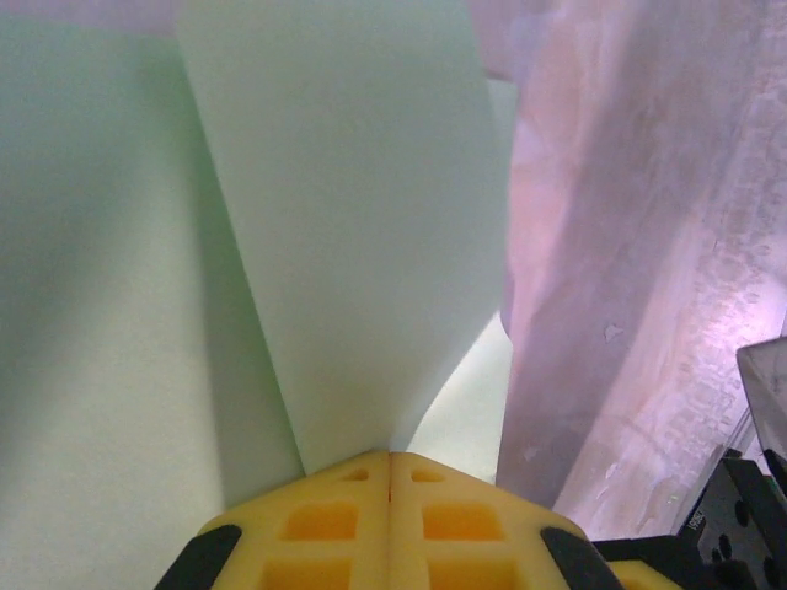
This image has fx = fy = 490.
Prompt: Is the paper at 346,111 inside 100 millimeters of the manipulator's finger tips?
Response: yes

